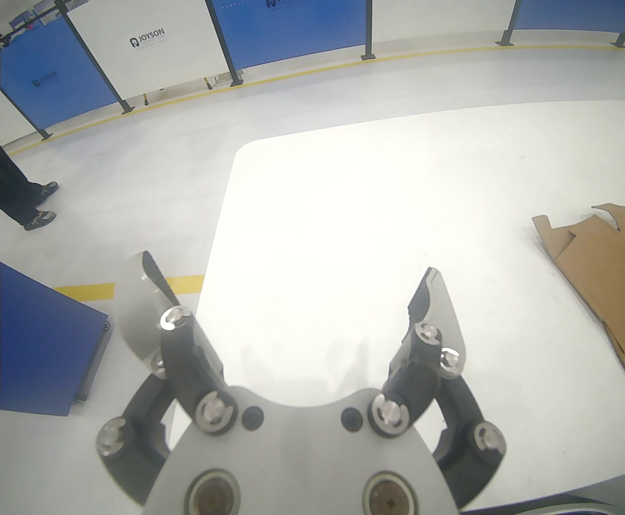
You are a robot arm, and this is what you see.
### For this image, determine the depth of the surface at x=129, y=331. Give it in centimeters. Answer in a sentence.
In this image, the depth of the surface at x=129, y=331 is roughly 8.0 cm.

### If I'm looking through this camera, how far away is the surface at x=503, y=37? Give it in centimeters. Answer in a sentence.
From where the picture was taken, the surface at x=503, y=37 is about 212.0 cm away.

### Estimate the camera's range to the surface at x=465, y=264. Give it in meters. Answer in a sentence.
The camera is separated from the surface at x=465, y=264 by 0.281 m.

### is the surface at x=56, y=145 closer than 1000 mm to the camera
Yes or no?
no

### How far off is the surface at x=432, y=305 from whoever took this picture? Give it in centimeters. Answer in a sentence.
From the lens, the surface at x=432, y=305 is about 9.3 cm away.

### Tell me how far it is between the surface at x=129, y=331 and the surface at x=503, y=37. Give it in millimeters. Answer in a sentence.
The surface at x=129, y=331 and the surface at x=503, y=37 sit about 3748 mm from each other.

